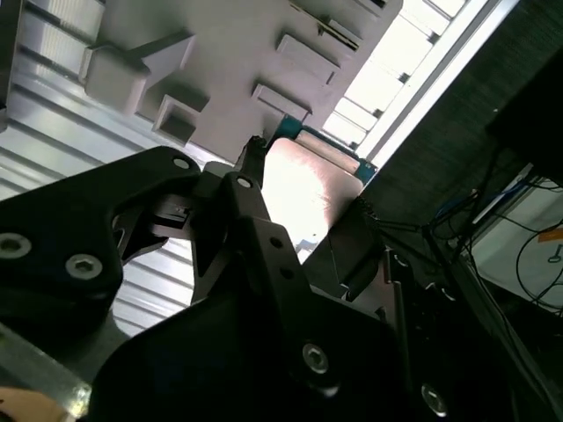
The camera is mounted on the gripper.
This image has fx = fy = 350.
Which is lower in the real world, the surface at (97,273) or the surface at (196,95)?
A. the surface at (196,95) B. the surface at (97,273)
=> A
